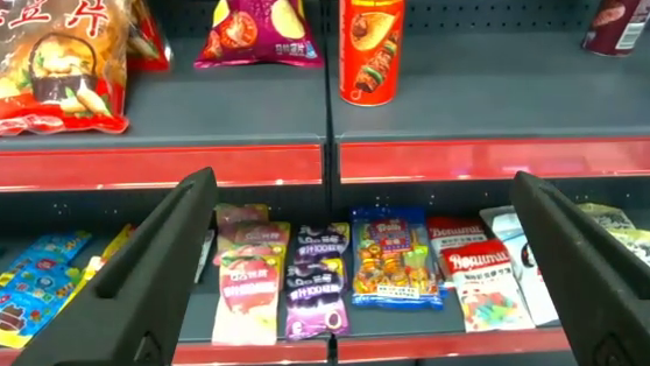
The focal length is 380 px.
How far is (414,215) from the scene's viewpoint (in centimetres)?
80.3

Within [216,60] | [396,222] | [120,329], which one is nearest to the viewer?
[120,329]

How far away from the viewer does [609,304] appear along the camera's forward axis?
3.10 inches

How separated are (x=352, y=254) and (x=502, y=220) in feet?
1.02

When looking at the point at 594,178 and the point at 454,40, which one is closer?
the point at 454,40

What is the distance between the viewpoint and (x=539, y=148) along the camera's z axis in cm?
37.3

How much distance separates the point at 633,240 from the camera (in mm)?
779

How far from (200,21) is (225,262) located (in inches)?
16.35

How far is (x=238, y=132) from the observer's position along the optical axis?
15.03 inches

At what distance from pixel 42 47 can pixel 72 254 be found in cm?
55.4

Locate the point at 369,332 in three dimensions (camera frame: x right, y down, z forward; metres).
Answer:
(0.078, 0.257, 0.640)

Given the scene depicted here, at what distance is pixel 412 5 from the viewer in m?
0.58

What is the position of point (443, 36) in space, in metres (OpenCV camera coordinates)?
(0.185, -0.226, 0.595)

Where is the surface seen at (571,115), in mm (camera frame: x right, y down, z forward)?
(261, -71, 395)

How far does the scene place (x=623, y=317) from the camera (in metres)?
0.07

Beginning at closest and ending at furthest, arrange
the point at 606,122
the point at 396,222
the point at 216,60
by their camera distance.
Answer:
the point at 606,122
the point at 216,60
the point at 396,222

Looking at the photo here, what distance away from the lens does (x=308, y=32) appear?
0.51 m

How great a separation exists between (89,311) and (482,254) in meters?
0.74

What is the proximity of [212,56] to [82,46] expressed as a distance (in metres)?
0.15

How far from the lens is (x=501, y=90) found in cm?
45.2

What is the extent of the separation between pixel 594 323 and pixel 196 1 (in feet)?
2.08

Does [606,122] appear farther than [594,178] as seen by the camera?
No

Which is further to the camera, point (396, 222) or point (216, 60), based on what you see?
point (396, 222)
